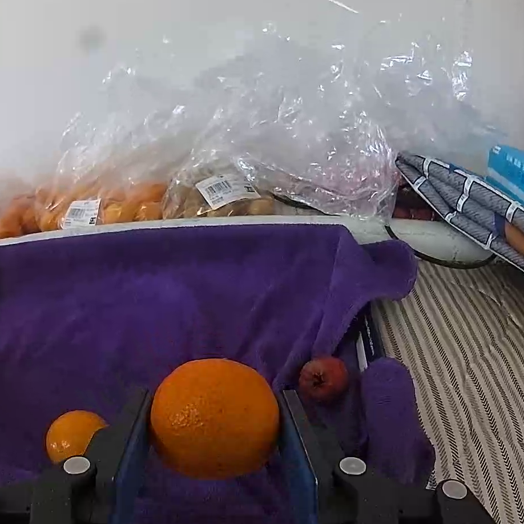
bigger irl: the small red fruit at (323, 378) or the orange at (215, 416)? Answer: the orange
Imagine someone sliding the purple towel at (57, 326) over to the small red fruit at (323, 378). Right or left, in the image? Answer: right
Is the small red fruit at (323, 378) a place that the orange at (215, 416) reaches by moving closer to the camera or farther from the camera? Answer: farther
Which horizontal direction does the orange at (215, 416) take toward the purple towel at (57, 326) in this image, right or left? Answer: left
